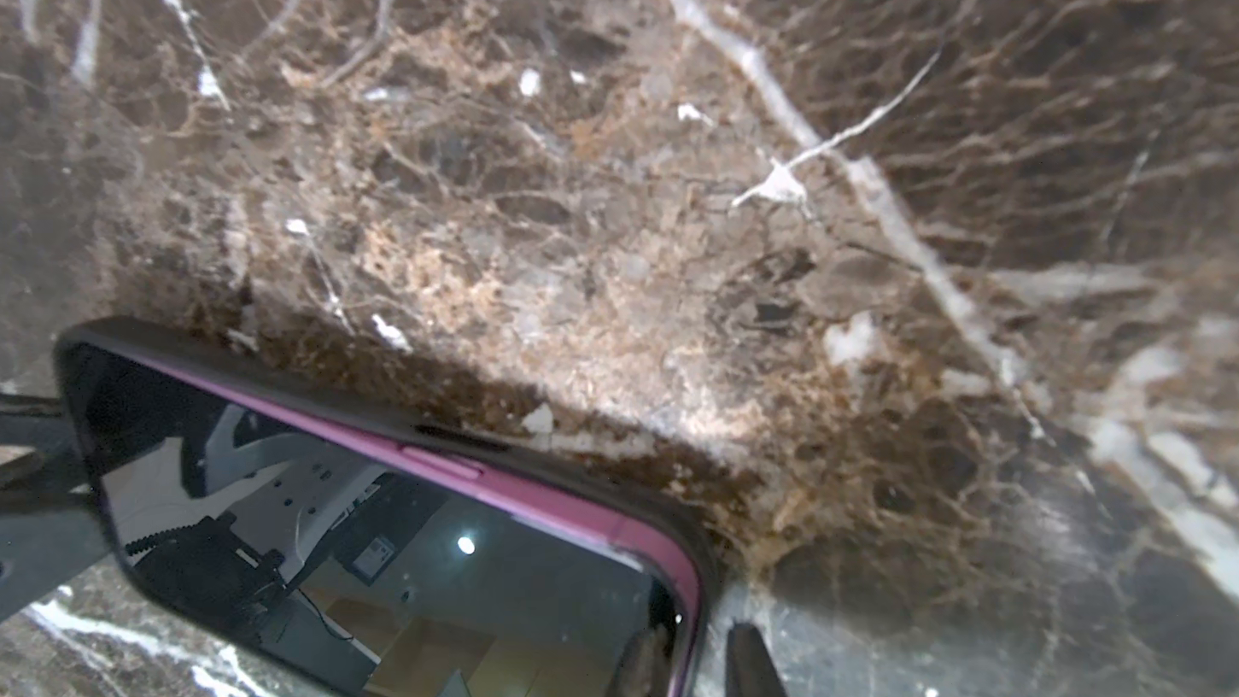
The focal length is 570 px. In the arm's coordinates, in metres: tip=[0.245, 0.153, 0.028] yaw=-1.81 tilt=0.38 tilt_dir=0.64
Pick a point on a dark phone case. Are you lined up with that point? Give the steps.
Dark phone case: at (128, 337)
Where the gripper would land: (691, 653)
Gap right in the picture ≈ -0.123 m
Gap up in the picture ≈ 0.042 m
Picture right, in the arm's axes = (cos(yaw), sin(yaw)) = (cos(-1.81), sin(-1.81)) = (-0.237, -0.972)
Picture up, in the arm's axes = (-sin(yaw), cos(yaw)) = (0.972, -0.237)
Move = gap right * picture right + gap up * picture up = -0.123 * (-0.237, -0.972) + 0.042 * (0.972, -0.237) = (0.070, 0.110) m
Target = tip + move = (0.245, 0.153) + (0.070, 0.110) = (0.315, 0.263) m
Length of the move = sqrt(0.070^2 + 0.110^2) = 0.130 m
Lined up (within 0.02 m)? 0.130 >= 0.02, so no
